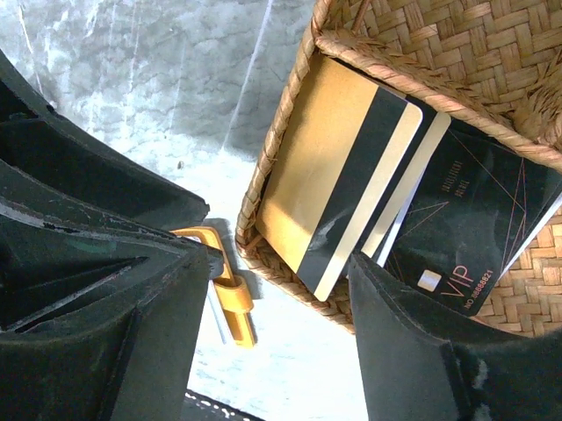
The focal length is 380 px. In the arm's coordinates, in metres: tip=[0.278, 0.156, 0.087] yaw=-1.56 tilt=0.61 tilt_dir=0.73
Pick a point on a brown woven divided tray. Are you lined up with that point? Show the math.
Brown woven divided tray: pixel (534, 67)
Where the gripper would land if it went straight down: (293, 239)
Error right in the image ≈ 0.080 m
Error up in the image ≈ 0.067 m
Image right, in the arm's axes = (cos(yaw), sin(yaw)) = (cos(-1.56), sin(-1.56)) = (0.011, -1.000)
Image up, in the arm's axes = (-sin(yaw), cos(yaw)) = (1.000, 0.011)
Move = error right × image right + error up × image up = 0.080 × (0.011, -1.000) + 0.067 × (1.000, 0.011) = (0.068, -0.079) m
Goal = tip + move = (0.278, 0.156) + (0.068, -0.079) = (0.346, 0.077) m
Length of the move = √(0.068² + (-0.079)²) = 0.104 m
Lined up (within 0.02 m)? 0.104 ≥ 0.02, so no
